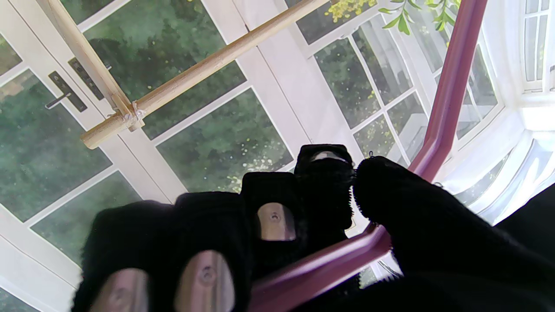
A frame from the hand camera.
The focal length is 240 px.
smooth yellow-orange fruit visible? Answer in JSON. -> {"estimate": false}
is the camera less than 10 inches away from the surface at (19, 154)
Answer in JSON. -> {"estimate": false}
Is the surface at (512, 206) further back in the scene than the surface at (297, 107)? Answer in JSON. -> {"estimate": true}
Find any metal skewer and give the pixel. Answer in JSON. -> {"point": null}
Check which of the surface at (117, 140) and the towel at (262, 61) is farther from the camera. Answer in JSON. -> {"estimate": null}
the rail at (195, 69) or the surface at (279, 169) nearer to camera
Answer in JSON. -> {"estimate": "rail at (195, 69)"}
